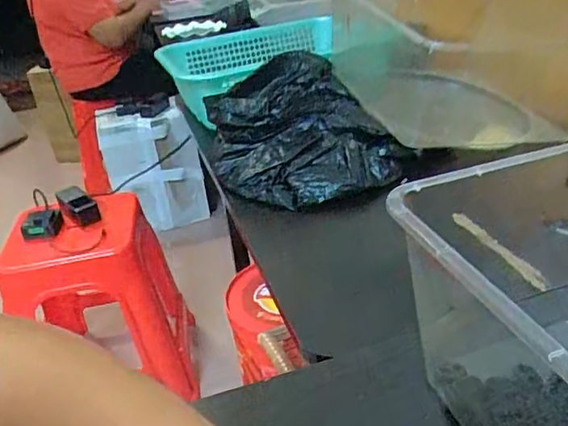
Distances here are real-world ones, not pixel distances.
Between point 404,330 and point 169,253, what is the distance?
4.412 feet

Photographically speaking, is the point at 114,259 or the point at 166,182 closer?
the point at 114,259

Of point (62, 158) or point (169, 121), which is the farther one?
point (62, 158)

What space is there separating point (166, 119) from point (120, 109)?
0.22 m

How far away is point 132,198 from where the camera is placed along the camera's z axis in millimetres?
1135

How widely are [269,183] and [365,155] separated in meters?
0.13

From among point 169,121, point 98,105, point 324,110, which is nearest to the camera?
point 324,110

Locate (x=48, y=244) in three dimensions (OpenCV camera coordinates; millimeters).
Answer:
(-485, 64, 1071)

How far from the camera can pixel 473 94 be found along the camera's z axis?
840mm

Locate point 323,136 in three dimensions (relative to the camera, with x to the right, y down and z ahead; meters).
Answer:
(0.050, -0.096, 0.657)

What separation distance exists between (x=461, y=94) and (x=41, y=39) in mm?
1499

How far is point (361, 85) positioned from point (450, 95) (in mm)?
153

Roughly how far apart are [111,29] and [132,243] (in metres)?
0.81

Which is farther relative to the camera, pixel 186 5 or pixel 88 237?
pixel 186 5

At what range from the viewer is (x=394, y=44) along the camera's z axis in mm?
789

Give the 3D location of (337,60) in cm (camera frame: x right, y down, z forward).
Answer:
(8.0, -22.7, 78.0)

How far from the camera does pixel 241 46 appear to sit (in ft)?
3.41

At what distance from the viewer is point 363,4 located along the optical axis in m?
0.74

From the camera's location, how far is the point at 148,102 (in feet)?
5.45

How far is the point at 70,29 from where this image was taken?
5.311 ft

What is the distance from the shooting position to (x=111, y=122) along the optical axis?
1.63 metres

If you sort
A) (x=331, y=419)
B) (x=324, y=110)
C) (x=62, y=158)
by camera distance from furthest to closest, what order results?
(x=62, y=158), (x=324, y=110), (x=331, y=419)

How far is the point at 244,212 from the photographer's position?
631mm
